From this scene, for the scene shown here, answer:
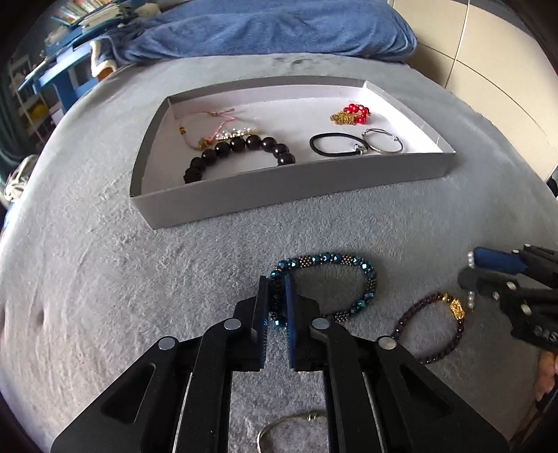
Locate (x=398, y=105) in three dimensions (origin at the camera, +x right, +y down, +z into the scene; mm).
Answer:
(159, -168, 219)

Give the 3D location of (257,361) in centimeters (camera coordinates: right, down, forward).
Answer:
(-0.8, 4.4, 6.3)

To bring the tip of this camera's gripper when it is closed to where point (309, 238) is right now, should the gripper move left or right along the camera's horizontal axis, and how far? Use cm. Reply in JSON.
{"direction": "right", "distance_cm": 2.0}

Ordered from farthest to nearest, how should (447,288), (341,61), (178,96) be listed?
(341,61)
(178,96)
(447,288)

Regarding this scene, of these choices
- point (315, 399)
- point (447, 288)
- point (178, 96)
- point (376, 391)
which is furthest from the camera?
point (178, 96)

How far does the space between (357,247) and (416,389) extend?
0.330 feet

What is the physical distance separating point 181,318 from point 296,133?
0.196 m

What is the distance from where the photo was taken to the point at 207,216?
0.468ft

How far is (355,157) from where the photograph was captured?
0.131 m

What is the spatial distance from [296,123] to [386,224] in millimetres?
150

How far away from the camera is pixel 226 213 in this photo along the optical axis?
145mm

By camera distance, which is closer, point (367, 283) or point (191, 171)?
point (367, 283)

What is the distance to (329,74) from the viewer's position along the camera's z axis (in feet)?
1.207

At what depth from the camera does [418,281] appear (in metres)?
0.123

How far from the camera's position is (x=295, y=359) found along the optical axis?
0.062m

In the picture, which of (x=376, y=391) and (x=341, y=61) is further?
(x=341, y=61)

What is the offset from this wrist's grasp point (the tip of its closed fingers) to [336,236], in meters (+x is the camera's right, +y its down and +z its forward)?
(0.039, -0.031, 0.010)

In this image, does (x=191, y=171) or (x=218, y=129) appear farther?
(x=218, y=129)

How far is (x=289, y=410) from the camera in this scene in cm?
8.2

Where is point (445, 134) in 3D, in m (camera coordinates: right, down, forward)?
(0.287, -0.166, 0.260)

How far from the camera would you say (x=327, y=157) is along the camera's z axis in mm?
186

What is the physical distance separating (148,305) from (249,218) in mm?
90

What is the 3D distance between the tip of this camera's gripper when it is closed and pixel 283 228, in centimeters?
3.8

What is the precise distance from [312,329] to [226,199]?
0.094 metres

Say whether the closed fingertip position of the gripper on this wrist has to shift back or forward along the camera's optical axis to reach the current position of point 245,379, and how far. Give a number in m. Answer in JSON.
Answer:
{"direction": "back", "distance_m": 0.039}

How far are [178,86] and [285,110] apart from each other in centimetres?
25.7

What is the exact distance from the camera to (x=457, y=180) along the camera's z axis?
0.620ft
